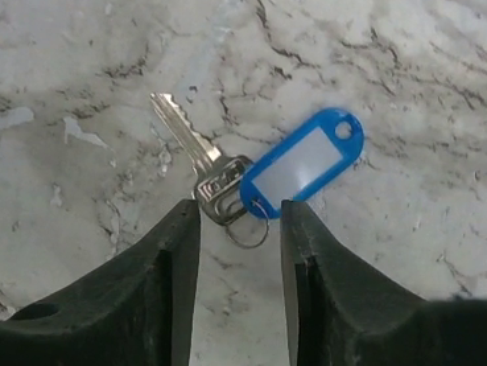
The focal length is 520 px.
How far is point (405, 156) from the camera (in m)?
0.181
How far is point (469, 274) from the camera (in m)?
0.187
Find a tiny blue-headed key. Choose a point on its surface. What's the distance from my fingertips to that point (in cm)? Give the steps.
Where the fingertips would meet: at (239, 210), depth ≈ 14.9 cm
Tiny blue-headed key: at (327, 143), depth ≈ 17.8 cm
Ahead = object depth − fingertip depth = 17.8 − 14.9 = 2.9 cm
Right of the fingertips ≈ 2.9 cm
Down from the fingertips ≈ -1.9 cm
Distance = √(ahead² + right² + down²) = √(2.9² + 2.9² + (-1.9)²) = 4.5 cm
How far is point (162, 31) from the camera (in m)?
0.178
